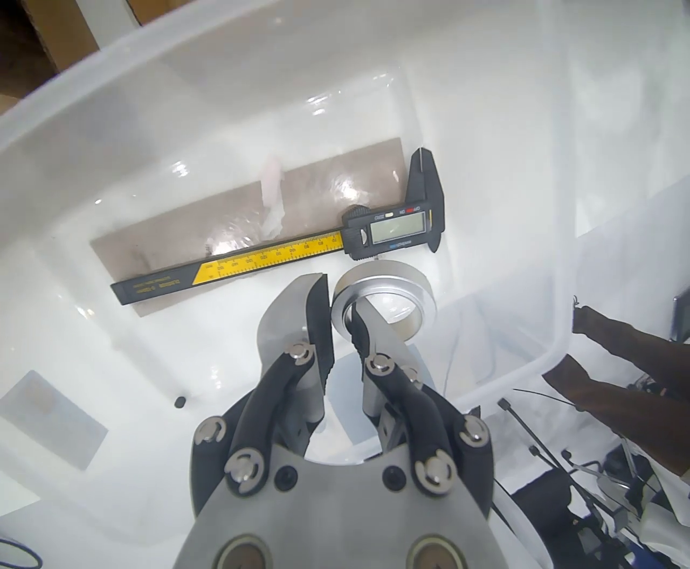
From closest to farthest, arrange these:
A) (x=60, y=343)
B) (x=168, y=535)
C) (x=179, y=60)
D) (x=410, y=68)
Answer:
1. (x=179, y=60)
2. (x=410, y=68)
3. (x=60, y=343)
4. (x=168, y=535)

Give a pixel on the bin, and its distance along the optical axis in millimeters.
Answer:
(486, 160), 189 millimeters

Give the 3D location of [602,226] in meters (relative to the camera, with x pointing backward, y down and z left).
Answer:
(-0.234, -0.068, -0.255)

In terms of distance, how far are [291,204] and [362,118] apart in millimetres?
72

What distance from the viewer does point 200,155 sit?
6.05 inches

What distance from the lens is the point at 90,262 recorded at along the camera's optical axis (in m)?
0.16

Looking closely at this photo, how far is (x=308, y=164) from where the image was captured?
168 millimetres

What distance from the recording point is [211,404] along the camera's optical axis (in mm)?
225

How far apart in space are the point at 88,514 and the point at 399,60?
20.36 inches

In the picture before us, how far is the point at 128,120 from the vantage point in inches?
5.48

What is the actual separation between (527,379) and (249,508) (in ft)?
0.52

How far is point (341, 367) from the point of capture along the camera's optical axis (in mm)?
229

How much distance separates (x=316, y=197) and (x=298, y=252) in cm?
4.0

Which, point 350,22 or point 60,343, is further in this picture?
point 60,343

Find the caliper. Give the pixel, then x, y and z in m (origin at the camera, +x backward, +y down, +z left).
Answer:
(279, 252), at (-0.178, -0.029, 0.042)

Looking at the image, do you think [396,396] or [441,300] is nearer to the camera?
[396,396]

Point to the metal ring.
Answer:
(396,282)

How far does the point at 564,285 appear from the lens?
12.7cm

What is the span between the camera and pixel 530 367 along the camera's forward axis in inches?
5.78

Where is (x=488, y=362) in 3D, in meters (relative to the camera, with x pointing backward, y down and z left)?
(-0.162, 0.042, -0.094)
